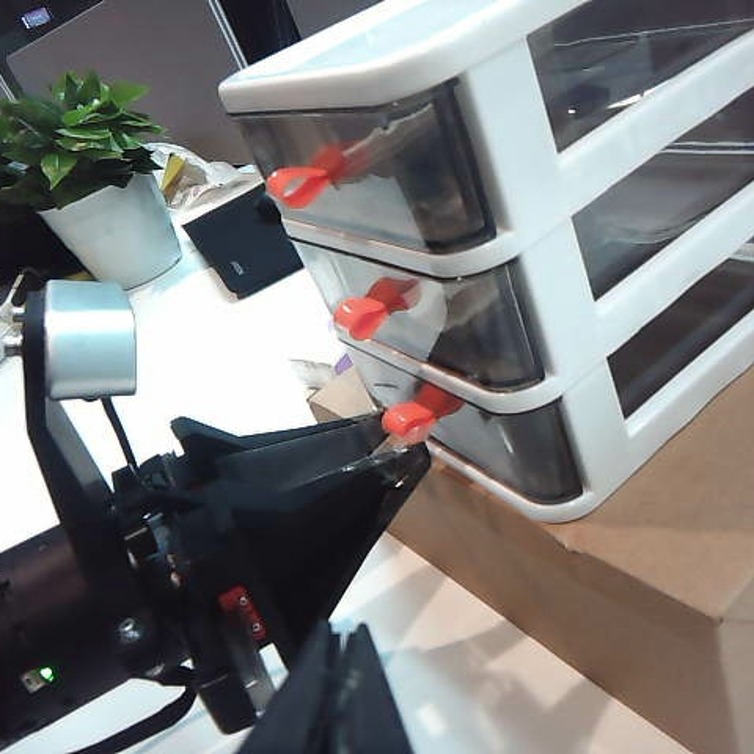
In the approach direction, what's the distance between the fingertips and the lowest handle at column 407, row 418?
16.1 cm.
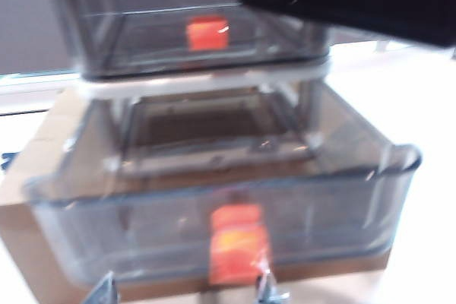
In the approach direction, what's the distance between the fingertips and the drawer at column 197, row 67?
10.6 cm.
